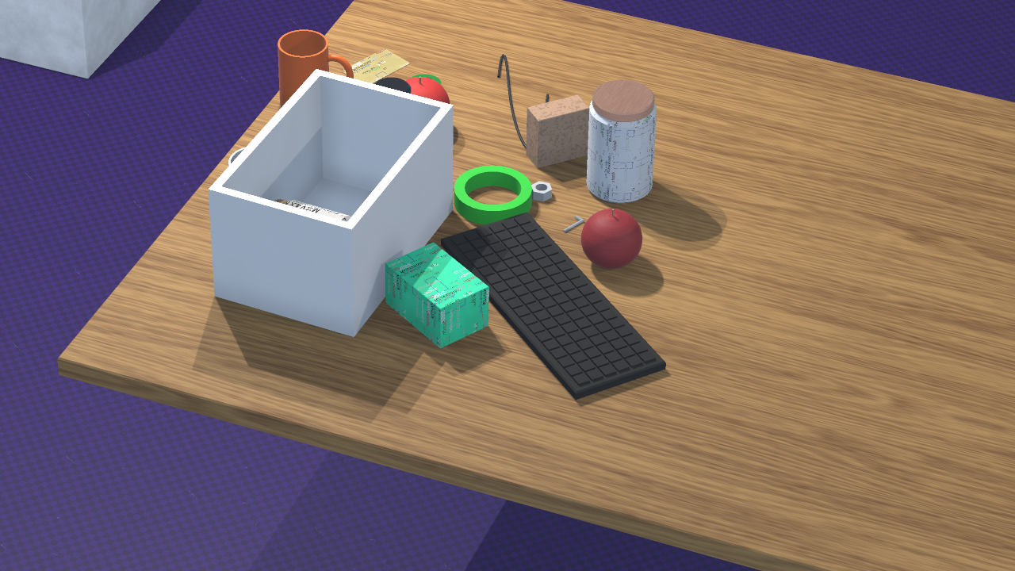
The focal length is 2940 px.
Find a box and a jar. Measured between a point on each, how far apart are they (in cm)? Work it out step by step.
Box: pixel (437, 294), depth: about 368.8 cm
Jar: pixel (621, 141), depth: about 388.6 cm
Difference across the image: about 31.3 cm
Depth difference = 388.6 - 368.8 = 19.8 cm
Straight-line distance = sqrt(difference across the image^2 + depth difference^2) = sqrt(31.3^2 + 19.8^2) = 37.0 cm
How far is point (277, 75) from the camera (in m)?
5.49
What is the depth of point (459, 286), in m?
3.70
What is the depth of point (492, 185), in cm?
398.2
